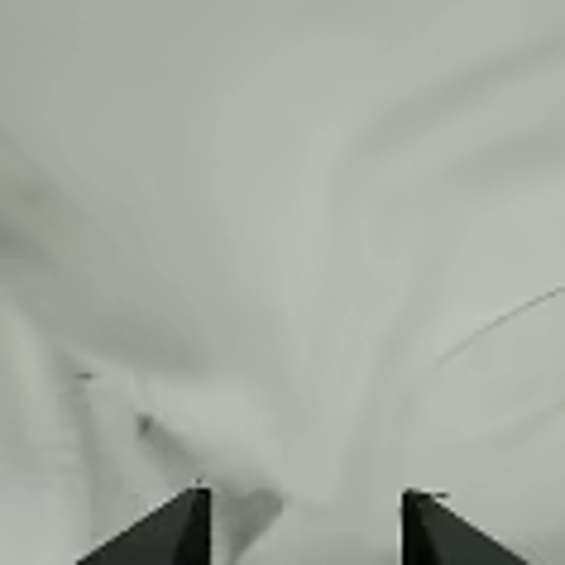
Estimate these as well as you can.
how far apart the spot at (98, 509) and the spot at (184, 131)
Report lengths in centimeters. I get 7.4 centimeters.
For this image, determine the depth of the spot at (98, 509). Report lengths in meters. Its depth is about 0.220 meters.
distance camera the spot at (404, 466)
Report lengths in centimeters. Roughly 23.6 centimeters from the viewpoint.
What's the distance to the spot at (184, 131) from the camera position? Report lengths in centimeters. The spot at (184, 131) sits about 20.6 centimeters away.
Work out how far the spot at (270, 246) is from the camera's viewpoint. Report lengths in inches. Approximately 8.5 inches.
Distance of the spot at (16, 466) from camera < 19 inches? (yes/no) Yes
